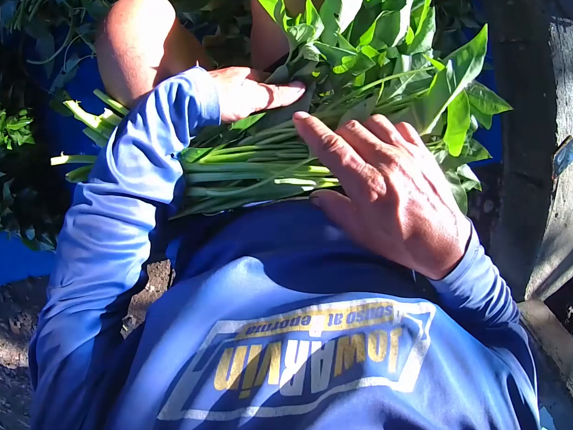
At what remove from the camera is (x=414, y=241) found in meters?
0.21

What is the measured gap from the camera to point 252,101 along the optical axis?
0.26 m

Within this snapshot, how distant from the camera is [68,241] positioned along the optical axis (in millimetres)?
207

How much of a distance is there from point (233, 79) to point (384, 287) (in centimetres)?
24.3

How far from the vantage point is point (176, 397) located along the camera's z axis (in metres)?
0.15

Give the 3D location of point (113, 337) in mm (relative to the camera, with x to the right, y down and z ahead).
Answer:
(-157, 117, 213)

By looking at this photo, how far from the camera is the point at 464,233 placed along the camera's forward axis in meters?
0.21

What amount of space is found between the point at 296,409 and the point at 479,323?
0.706 ft

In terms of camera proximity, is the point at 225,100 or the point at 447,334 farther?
the point at 225,100

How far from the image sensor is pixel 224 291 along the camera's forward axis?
0.23 meters

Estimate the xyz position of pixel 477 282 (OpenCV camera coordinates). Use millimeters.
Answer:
(188, 68, 229)

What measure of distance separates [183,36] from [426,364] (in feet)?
1.37

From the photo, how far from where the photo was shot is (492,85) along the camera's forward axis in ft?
2.12

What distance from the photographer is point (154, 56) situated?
25.6 centimetres

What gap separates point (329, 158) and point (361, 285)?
11.8 cm

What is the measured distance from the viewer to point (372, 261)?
0.26 metres

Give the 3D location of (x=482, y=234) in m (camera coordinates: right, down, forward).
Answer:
(0.744, 0.082, 0.892)

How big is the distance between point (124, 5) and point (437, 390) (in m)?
0.46

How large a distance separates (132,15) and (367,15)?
266mm
